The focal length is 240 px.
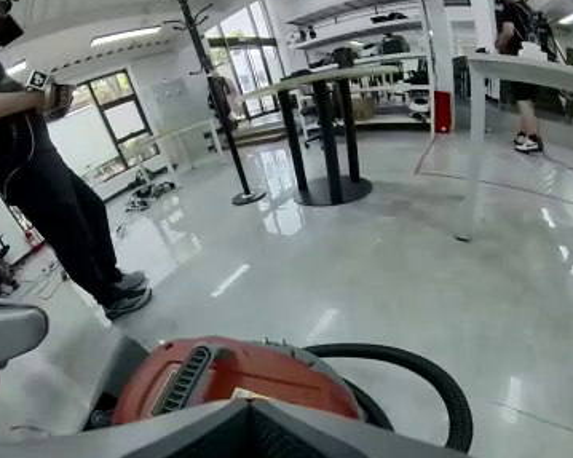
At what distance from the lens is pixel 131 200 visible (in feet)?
10.044

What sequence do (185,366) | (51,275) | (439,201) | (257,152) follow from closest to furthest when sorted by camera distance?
(185,366) < (439,201) < (51,275) < (257,152)

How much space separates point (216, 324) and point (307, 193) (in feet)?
3.788

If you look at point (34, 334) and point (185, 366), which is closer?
point (34, 334)

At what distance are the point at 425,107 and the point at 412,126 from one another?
0.482 m

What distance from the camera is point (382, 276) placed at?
0.901 metres

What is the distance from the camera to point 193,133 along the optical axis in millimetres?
5249

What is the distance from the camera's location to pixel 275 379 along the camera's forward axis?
22.0 centimetres

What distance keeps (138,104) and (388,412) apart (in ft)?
21.160

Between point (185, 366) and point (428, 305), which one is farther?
point (428, 305)

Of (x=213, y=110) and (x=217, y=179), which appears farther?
(x=213, y=110)

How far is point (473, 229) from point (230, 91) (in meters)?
6.388

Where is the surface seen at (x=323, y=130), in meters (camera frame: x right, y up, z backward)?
(0.204, 0.544, -1.345)

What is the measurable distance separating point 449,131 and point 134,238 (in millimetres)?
3752

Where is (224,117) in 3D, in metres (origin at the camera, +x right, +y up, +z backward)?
(-0.424, 0.820, -1.707)

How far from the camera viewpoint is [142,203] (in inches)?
105.22

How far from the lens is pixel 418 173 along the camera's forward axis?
175.2 cm

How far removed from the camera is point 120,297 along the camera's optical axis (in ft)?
3.367

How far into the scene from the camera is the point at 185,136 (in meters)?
5.070

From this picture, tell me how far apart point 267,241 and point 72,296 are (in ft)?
4.836

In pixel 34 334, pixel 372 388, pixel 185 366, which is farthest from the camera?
pixel 372 388

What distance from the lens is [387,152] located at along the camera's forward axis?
2350mm

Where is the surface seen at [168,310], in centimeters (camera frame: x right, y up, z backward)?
(-54.1, -35.7, -97.3)
